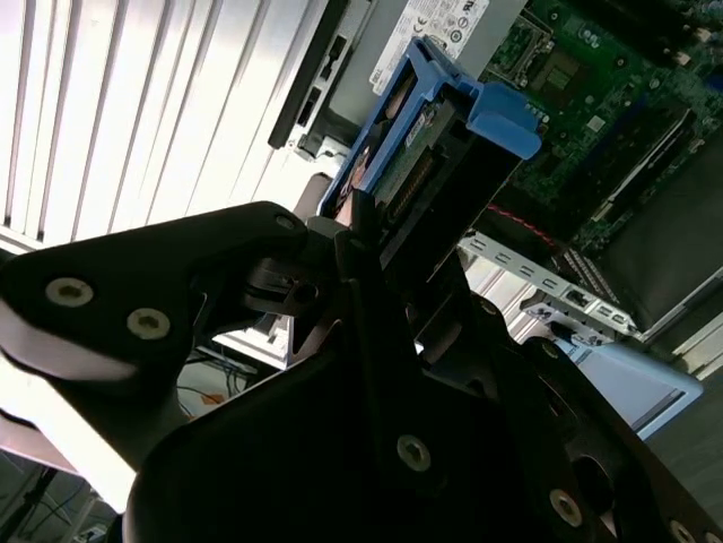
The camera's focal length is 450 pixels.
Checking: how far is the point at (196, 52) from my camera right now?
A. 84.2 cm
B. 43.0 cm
B.
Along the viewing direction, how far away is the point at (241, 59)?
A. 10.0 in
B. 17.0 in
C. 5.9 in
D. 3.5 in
B.
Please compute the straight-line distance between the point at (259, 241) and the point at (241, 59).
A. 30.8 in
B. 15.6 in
B.
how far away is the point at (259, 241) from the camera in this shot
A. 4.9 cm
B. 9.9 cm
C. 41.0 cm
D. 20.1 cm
B.
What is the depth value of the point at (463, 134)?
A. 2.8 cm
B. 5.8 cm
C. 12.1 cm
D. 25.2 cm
C.
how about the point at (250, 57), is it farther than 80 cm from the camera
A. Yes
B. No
B.
